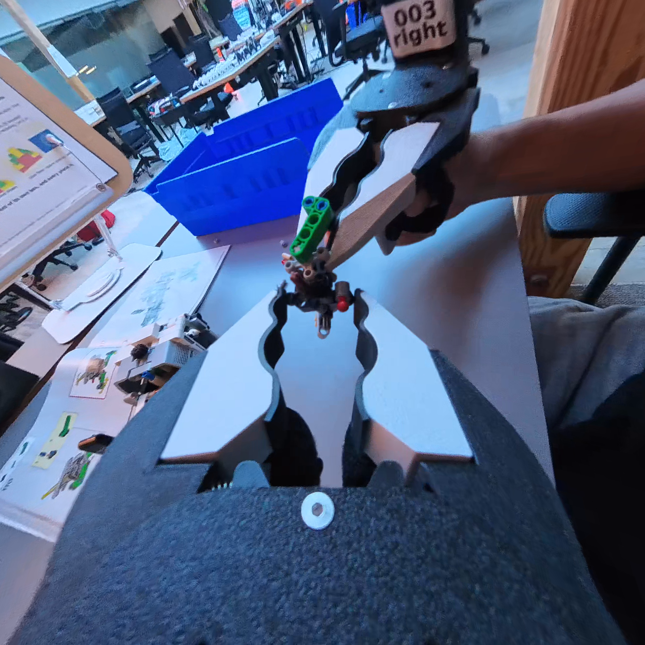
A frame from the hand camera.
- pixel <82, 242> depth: 3.20 m.
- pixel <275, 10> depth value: 3.53 m.
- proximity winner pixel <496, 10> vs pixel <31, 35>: Pixel <496, 10>.
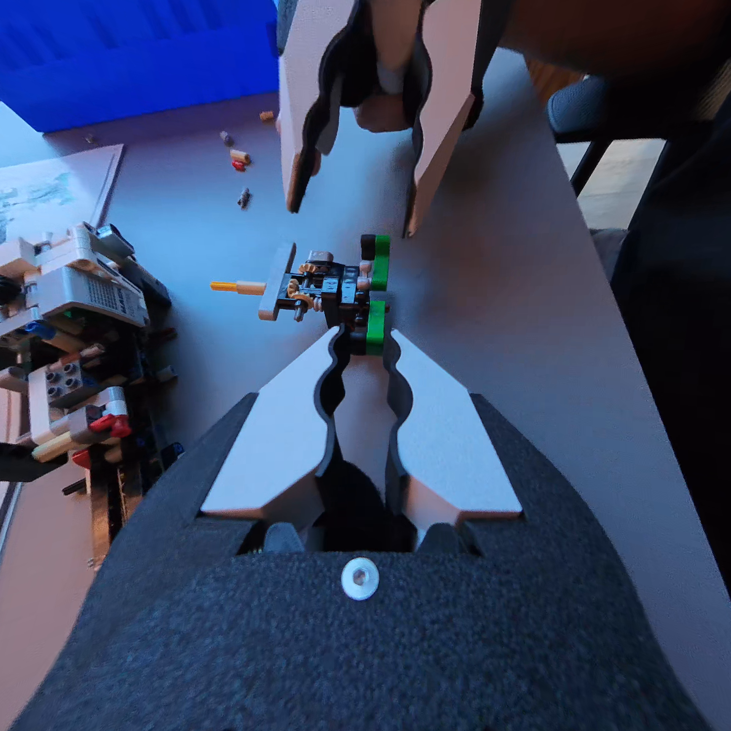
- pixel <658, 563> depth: 0.13 m.
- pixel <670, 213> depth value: 0.22 m.
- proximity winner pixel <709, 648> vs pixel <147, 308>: Pixel <709, 648>.
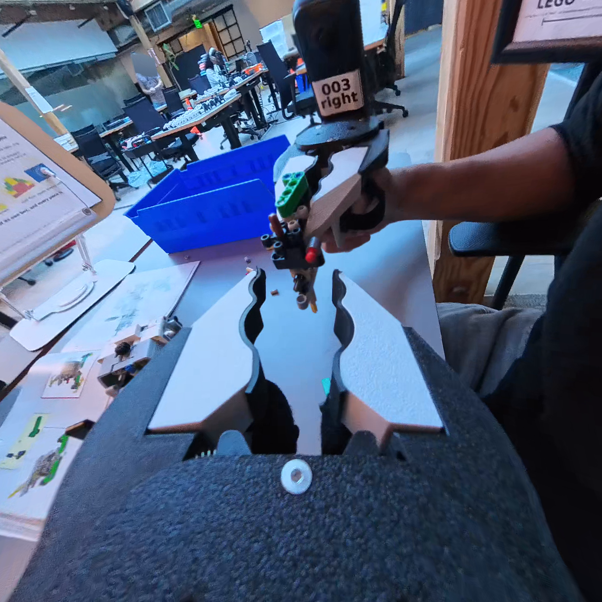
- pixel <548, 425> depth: 0.21 m.
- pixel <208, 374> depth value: 0.08 m.
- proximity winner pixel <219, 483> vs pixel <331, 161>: Pixel <219, 483>.
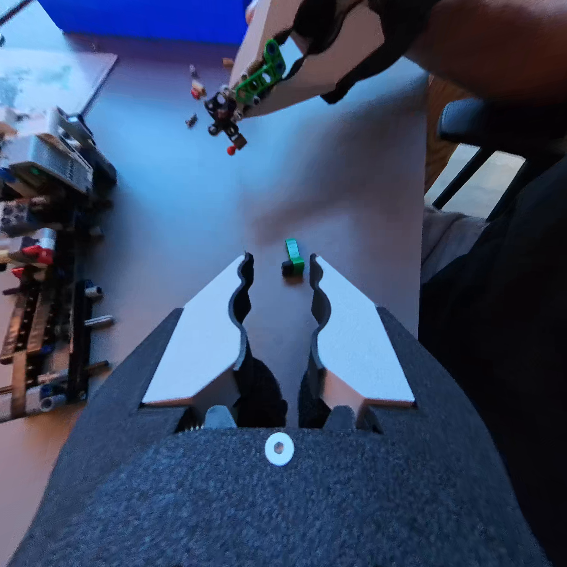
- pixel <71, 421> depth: 0.15 m.
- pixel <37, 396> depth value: 0.14 m.
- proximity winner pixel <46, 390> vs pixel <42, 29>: Pixel <46, 390>.
